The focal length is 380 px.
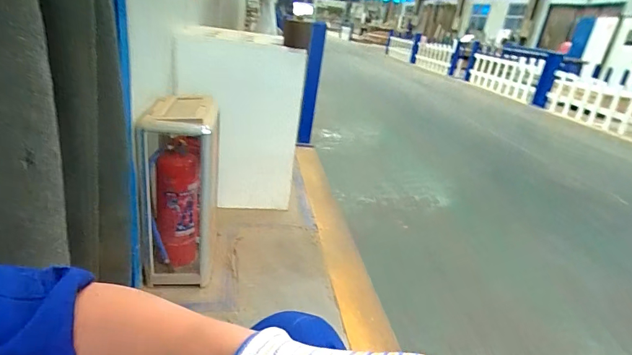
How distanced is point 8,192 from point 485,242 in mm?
2234

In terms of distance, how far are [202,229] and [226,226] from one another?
20.0 centimetres

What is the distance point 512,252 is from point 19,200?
87.88 inches

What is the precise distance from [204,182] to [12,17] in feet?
3.740

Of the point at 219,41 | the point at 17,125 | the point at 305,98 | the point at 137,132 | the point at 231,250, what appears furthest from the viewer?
the point at 305,98

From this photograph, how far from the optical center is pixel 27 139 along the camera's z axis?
368 millimetres

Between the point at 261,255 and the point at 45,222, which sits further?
the point at 261,255

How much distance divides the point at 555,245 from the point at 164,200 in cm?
197.1

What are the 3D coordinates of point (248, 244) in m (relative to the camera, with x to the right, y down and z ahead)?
(-0.295, 0.292, 1.660)

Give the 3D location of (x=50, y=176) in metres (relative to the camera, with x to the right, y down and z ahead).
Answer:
(-0.281, -0.001, 0.404)

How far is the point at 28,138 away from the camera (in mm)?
369

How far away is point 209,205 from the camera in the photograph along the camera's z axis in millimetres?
1505

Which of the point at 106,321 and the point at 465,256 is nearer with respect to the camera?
the point at 106,321

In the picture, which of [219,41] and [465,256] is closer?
[219,41]

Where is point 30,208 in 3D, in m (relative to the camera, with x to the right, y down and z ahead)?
(-0.281, 0.030, 0.376)

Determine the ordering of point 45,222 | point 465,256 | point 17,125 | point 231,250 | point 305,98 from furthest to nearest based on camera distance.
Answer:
point 305,98, point 465,256, point 231,250, point 45,222, point 17,125

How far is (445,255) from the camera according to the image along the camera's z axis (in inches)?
83.55

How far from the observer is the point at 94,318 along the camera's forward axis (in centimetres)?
26.4

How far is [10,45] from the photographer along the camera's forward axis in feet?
1.117

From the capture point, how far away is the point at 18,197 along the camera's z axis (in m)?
0.365

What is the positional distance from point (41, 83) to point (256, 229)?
137.1cm

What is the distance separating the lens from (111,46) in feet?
2.679

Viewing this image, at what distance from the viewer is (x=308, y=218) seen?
6.291 feet
